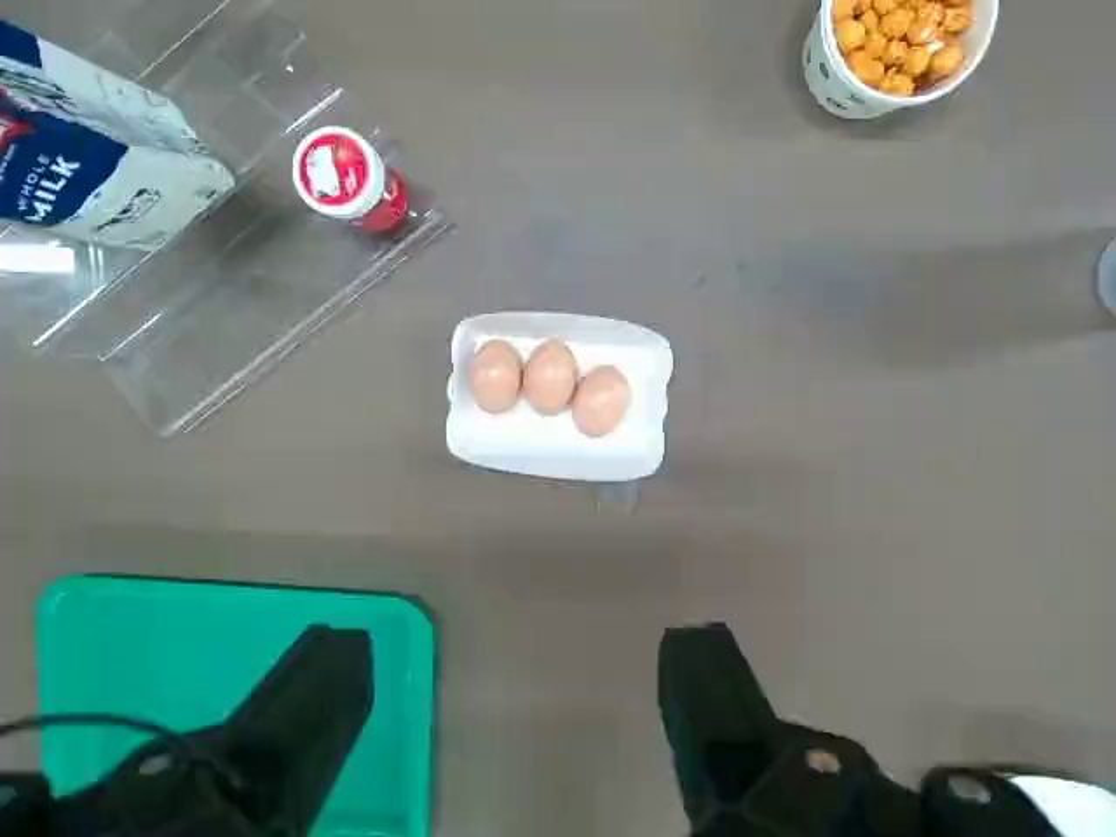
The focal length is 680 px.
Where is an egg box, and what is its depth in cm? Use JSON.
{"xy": [517, 440], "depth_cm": 54.6}
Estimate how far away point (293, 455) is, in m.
0.571
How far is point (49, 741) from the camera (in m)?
0.604
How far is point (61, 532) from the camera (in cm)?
58.4
